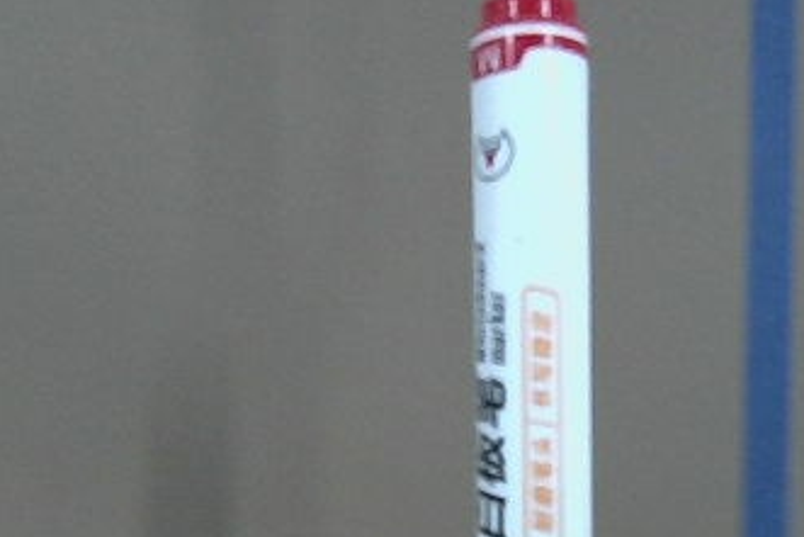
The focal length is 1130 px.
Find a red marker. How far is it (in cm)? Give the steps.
Location: (528, 47)
Edges: (476, 489), (590, 487)
Size in the image = sqrt((590 - 476)^2 + (489 - 487)^2) = 114 px
Actual size: about 1.3 cm
Distance from the camera = focal length * actual size / size in the image = 1130 * 1.3 / 114 = 12.9 cm
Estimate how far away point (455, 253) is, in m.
0.250
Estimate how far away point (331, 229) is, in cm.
24.9
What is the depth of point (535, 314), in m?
0.130
